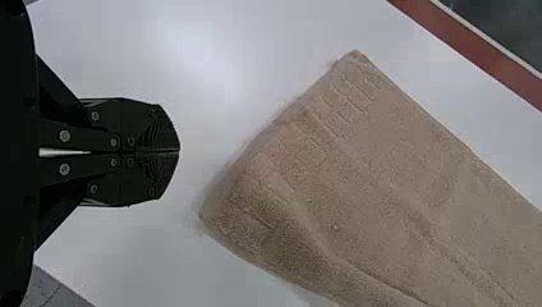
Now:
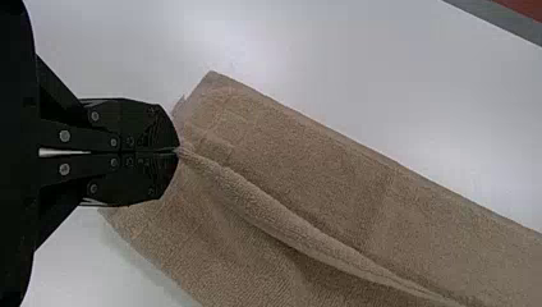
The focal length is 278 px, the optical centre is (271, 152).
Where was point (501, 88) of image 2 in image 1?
[482, 106]
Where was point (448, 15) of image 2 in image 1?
[445, 51]
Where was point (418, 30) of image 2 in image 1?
[428, 56]
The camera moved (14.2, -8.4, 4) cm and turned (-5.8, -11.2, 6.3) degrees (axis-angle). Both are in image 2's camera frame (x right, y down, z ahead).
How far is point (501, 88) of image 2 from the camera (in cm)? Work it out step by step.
Same point in image 1: (482, 106)
Lens distortion: small
Corrected for the turn = (482, 106) rotated by (5.8, 11.2, -6.3) degrees = (583, 32)
Disparity in x = 583 - 501 = 82 px
Pixels from centre = 583 - 271 = 312 px
Depth = (focal length × move right - pixels from centre × move ahead) / disparity = (278 × 14.2 - 312 × 4) / 82 = (3947.6 - 1248) / 82 = 2699.6 / 82 = 32.9 cm
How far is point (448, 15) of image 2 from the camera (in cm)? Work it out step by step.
Same point in image 1: (445, 51)
Lens distortion: small
Corrected for the turn = (445, 51) rotated by (5.8, 11.2, -6.3) degrees = (527, -29)
Disparity in x = 527 - 448 = 79 px
Pixels from centre = 527 - 271 = 256 px
Depth = (focal length × move right - pixels from centre × move ahead) / disparity = (278 × 14.2 - 256 × 4) / 79 = (3947.6 - 1024) / 79 = 2923.6 / 79 = 37.0 cm
